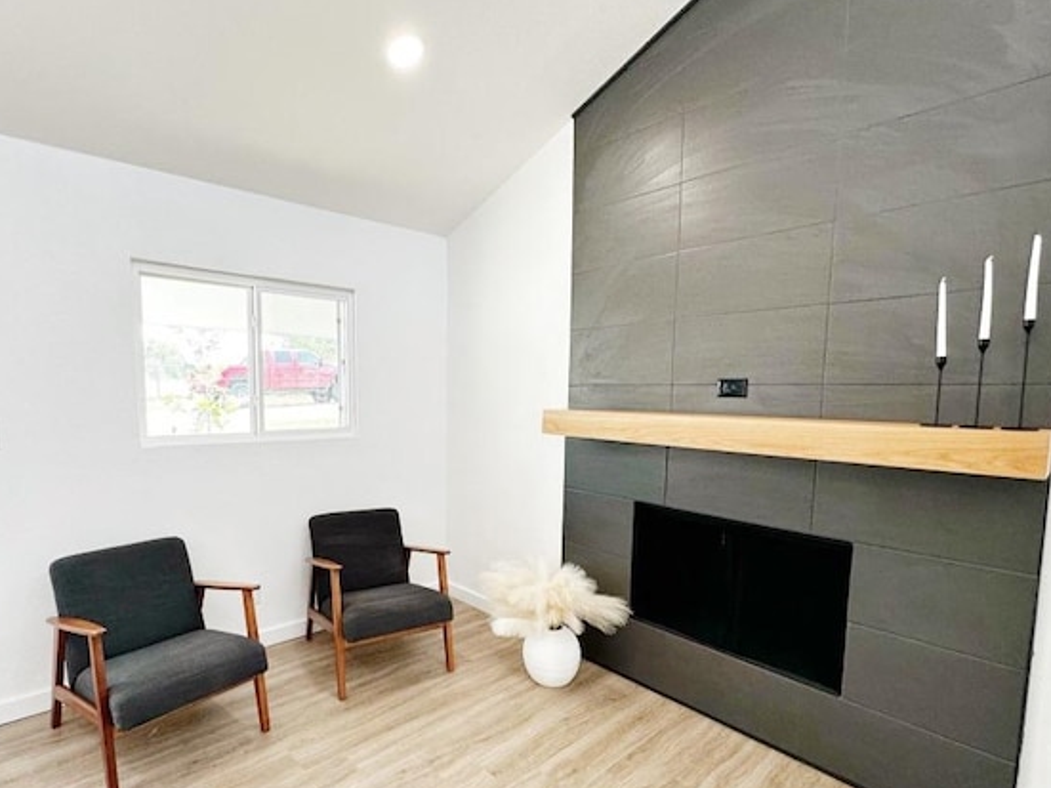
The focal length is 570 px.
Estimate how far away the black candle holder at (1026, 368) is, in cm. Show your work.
Edge pixels: (1029, 321), (1018, 428)
Real size: about 34.1 cm
Size in pixels = sqrt((1029 - 1018)^2 + (428 - 321)^2) = 108 px
Depth = focal length * real size / size in pixels = 570 * 34.1 / 108 = 180.0 cm
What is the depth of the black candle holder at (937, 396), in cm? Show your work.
Edge pixels: (945, 356), (928, 425)
Real size: about 24.5 cm
Size in pixels = sqrt((945 - 928)^2 + (425 - 356)^2) = 71 px
Depth = focal length * real size / size in pixels = 570 * 24.5 / 71 = 196.7 cm
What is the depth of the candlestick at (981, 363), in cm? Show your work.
Edge pixels: (984, 339), (978, 427)
Real size: about 29.3 cm
Size in pixels = sqrt((984 - 978)^2 + (427 - 339)^2) = 88 px
Depth = focal length * real size / size in pixels = 570 * 29.3 / 88 = 189.8 cm
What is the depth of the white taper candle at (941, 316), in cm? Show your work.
Edge pixels: (941, 277), (941, 367)
Real size: about 29.3 cm
Size in pixels = 367 - 277 = 90 px
Depth = focal length * real size / size in pixels = 570 * 29.3 / 90 = 185.6 cm
